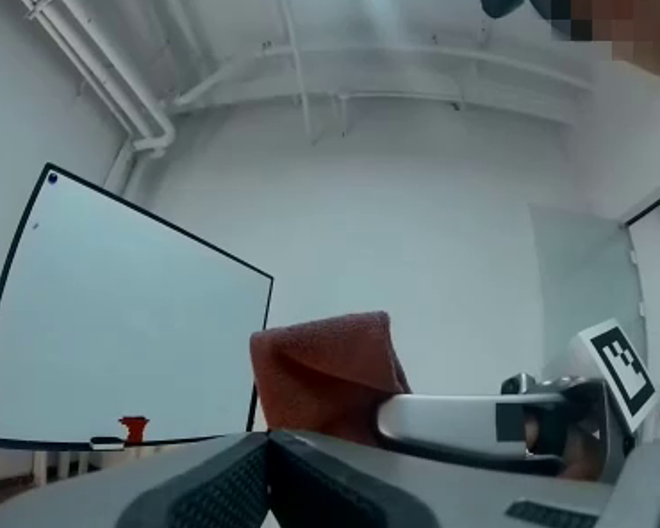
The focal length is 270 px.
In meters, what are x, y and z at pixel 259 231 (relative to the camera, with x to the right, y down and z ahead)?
(-0.517, -0.255, 1.969)

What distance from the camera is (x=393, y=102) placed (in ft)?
7.975

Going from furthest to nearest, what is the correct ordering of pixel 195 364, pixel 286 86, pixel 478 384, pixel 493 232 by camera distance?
pixel 286 86, pixel 493 232, pixel 478 384, pixel 195 364

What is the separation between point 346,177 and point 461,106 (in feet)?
4.531

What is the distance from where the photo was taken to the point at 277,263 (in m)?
1.868

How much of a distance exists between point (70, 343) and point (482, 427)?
1.033 m

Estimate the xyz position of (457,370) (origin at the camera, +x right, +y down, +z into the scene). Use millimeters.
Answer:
(801, 619, 1560)

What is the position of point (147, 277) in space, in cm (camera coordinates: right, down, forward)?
(-69.6, 3.7, 87.9)

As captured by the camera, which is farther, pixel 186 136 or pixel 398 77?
pixel 186 136

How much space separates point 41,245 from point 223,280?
802 mm

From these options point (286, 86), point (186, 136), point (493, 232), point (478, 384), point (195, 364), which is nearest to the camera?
point (195, 364)

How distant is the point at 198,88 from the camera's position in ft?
5.857

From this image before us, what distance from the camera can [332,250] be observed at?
1.889 m

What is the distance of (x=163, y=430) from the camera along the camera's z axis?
82.9 cm

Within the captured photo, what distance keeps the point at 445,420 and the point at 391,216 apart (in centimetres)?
193.3

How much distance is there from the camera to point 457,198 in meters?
2.003

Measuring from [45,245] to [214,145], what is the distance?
6.888 feet

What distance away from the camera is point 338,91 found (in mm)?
1958

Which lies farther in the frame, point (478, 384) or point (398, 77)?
point (398, 77)

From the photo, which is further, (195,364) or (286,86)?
(286,86)

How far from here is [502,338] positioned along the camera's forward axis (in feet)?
5.314

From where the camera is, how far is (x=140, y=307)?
83.8cm

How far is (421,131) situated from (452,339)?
1710mm
